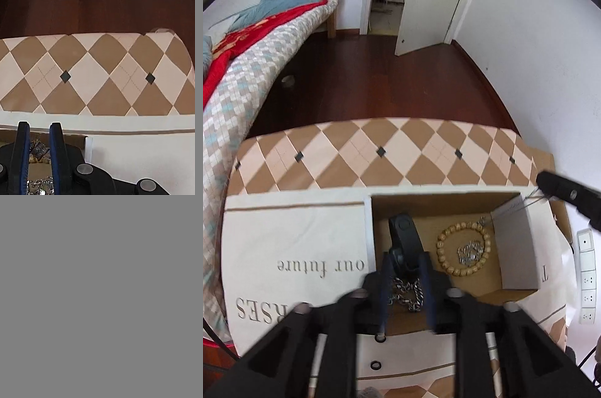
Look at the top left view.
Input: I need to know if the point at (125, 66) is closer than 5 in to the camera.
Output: no
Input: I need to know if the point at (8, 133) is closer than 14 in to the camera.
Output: yes
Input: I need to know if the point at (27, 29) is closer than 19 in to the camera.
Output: no
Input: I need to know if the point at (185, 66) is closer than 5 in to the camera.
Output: no
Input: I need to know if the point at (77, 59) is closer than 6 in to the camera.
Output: no
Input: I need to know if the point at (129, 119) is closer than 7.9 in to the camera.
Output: no
